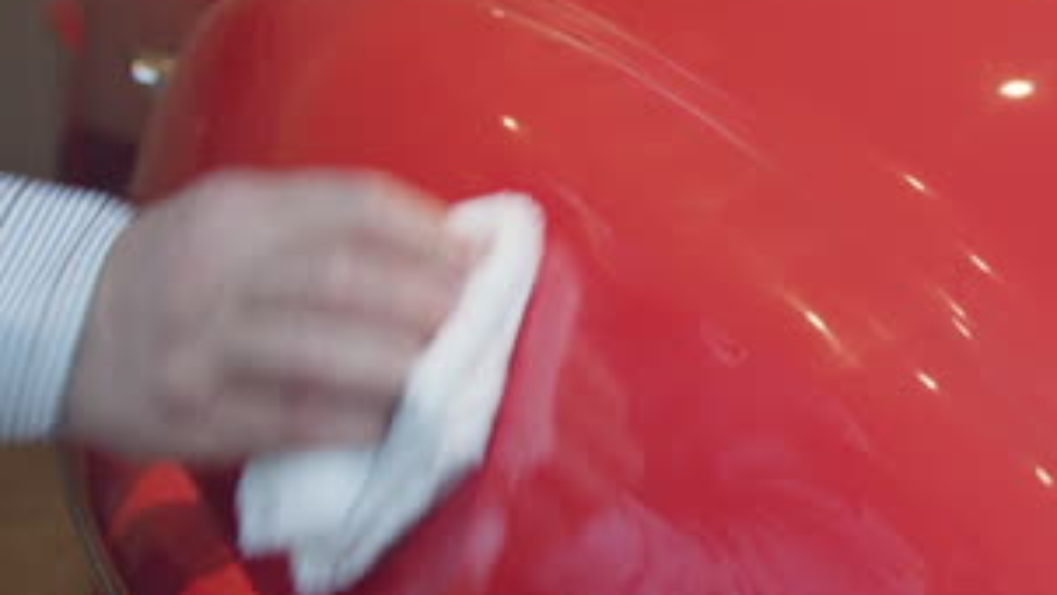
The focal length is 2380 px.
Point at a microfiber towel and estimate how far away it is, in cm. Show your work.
Location: (421, 425)
Opposite edges: (292, 579), (544, 218)
Size in pixels = √((544 − 292)² + (579 − 218)²) = 440 px
True size ≈ 16.0 cm
Depth = focal length × true size ÷ size in pixels = 2380 × 16.0 ÷ 440 = 86.5 cm
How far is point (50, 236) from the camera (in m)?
0.93
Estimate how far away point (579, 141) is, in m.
0.90
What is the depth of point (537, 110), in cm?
92.3
